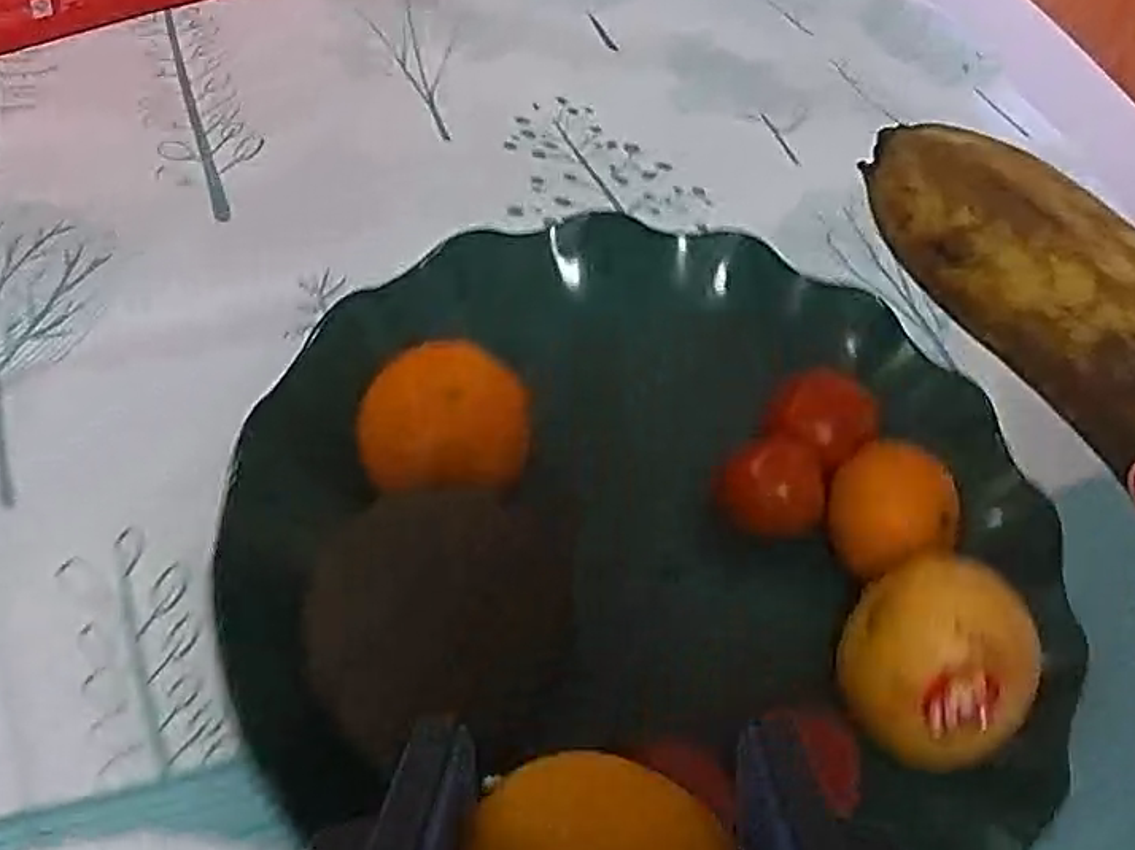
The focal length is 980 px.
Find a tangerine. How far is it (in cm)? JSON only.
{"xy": [442, 418], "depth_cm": 24.1}
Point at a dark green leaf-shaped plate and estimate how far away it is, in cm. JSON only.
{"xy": [654, 315], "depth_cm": 30.3}
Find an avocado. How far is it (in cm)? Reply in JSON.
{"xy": [439, 617], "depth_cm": 19.8}
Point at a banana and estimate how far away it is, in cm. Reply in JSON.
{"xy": [1123, 378], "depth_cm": 13.1}
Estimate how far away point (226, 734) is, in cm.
23.0
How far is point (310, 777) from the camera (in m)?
0.206
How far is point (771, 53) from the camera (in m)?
0.425
